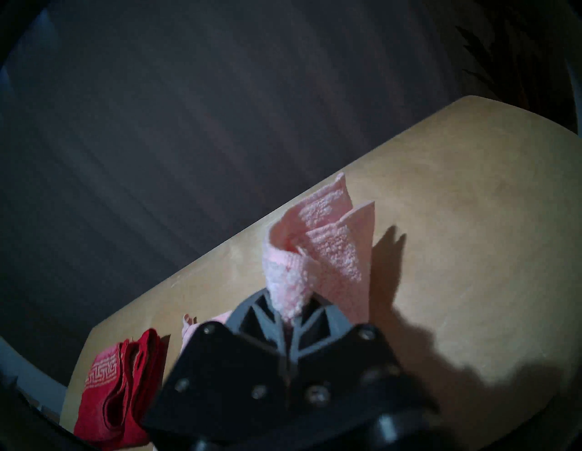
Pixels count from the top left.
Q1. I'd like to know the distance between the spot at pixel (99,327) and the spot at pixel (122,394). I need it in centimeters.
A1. 49.4 centimeters

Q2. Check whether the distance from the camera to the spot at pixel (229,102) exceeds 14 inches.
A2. Yes

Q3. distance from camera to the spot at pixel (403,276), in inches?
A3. 7.7 inches

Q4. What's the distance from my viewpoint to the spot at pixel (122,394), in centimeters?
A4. 24.9 centimeters

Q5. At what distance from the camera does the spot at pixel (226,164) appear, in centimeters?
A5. 91.6 centimeters

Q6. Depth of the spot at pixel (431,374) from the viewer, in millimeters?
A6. 132 millimeters

